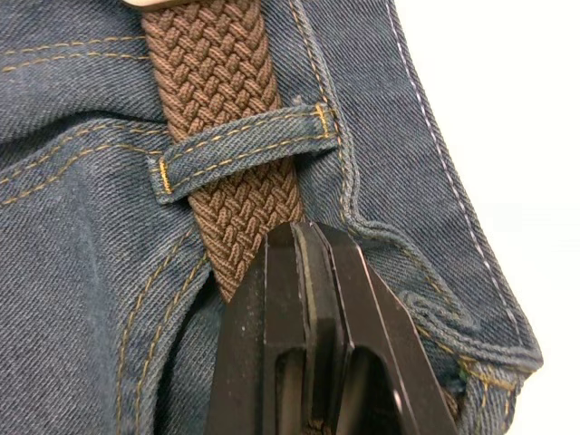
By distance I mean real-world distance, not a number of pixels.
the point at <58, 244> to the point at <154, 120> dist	0.041 metres
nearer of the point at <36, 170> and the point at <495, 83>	the point at <36, 170>
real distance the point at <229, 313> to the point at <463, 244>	0.068 metres
